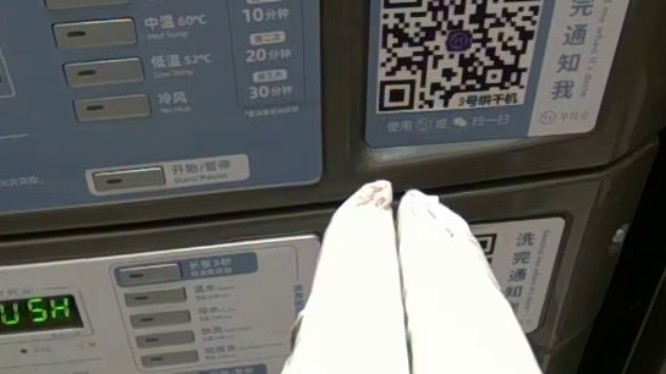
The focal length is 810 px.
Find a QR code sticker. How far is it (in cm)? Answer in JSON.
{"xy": [458, 7], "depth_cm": 30.5}
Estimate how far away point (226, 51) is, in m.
0.295
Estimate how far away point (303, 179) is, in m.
0.343
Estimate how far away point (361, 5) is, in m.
0.294
